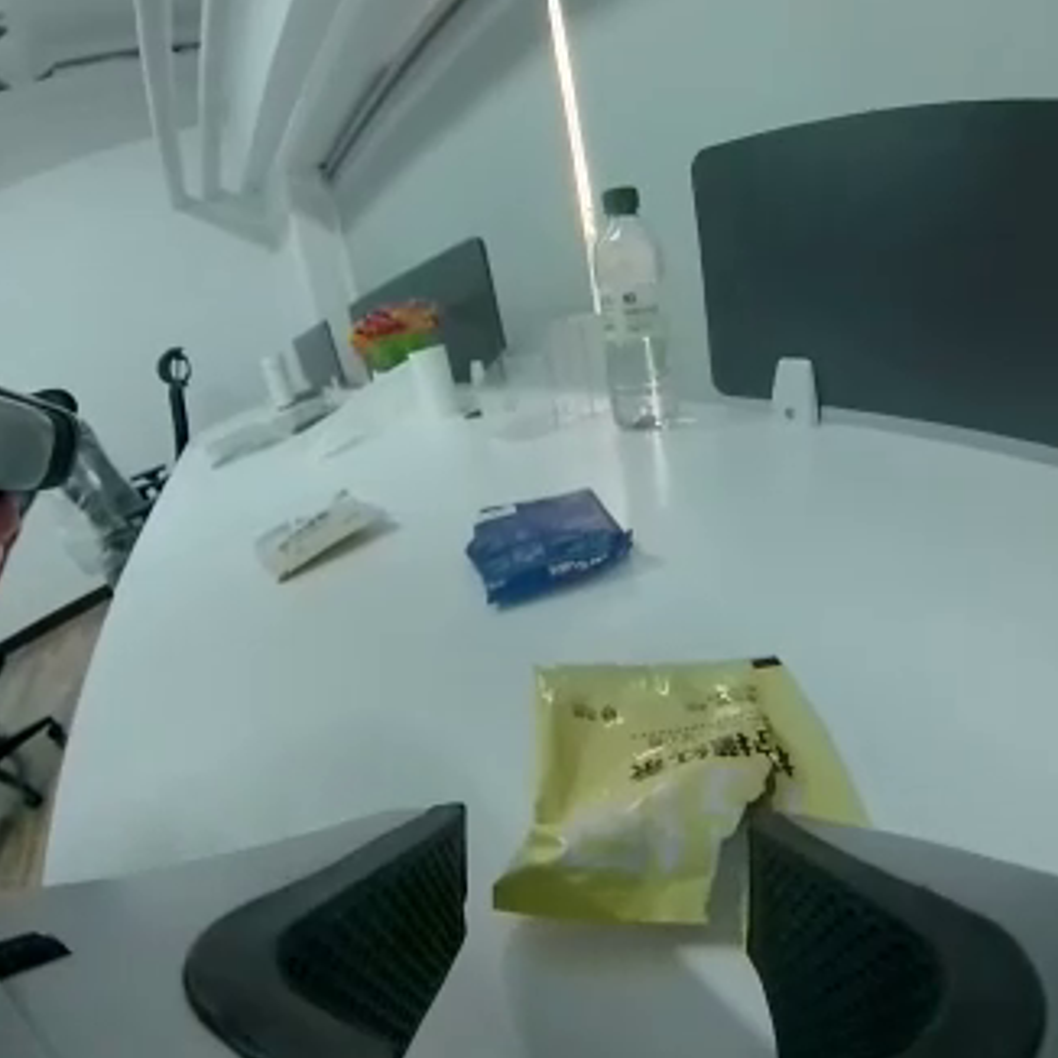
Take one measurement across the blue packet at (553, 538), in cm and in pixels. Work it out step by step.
Actual size ≈ 8.1 cm
Opposite edges: (476, 567), (613, 516)
Apparent size = √((613 - 476)² + (567 - 516)²) = 146 px
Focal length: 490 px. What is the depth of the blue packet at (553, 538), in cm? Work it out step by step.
Distance from the camera = focal length × actual size / apparent size = 490 × 8.1 / 146 = 27.2 cm
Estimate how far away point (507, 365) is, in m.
0.494
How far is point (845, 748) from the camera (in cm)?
13.7
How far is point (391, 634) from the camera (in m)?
0.226
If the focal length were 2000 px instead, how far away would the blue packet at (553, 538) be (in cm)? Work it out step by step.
Distance from the camera = focal length × actual size / apparent size = 2000 × 8.1 / 146 = 111.0 cm
